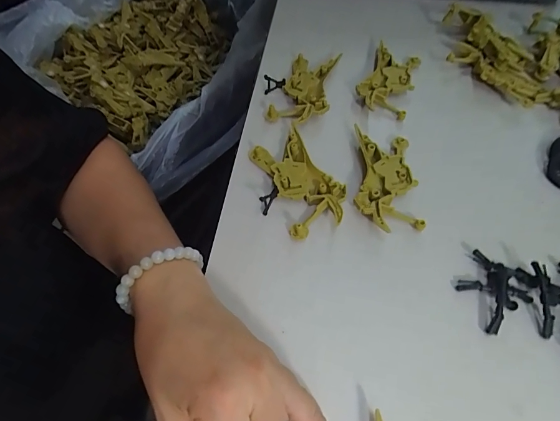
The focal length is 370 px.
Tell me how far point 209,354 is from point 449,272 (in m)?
0.18

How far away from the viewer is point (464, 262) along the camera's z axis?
268mm

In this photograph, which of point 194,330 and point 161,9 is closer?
point 194,330

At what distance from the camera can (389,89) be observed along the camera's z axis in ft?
1.16

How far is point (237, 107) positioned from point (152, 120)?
7.21 inches

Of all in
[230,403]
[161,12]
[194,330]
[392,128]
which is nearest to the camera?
[230,403]

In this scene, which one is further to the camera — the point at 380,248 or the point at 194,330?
the point at 380,248

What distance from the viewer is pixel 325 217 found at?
0.946 ft

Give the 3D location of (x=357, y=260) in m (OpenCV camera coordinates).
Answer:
(0.058, 0.037, 0.277)

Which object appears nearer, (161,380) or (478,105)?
(161,380)

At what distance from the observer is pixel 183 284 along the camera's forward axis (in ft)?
0.73

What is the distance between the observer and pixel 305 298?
28.3 cm

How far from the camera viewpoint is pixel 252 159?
0.32m

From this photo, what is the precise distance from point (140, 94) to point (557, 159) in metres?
0.61

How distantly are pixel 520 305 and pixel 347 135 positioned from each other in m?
0.19

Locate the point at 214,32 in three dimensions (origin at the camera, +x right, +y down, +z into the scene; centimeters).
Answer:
(-13.6, -36.8, 76.6)

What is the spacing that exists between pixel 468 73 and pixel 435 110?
69 millimetres

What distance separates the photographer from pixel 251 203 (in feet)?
0.96

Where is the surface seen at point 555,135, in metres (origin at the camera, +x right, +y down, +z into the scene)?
(0.241, -0.065, 0.323)

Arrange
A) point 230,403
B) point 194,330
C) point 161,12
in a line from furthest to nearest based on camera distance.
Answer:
point 161,12 > point 194,330 > point 230,403

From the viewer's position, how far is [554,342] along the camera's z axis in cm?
23.7

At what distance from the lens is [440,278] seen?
0.26 metres

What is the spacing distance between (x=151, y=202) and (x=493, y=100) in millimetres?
338
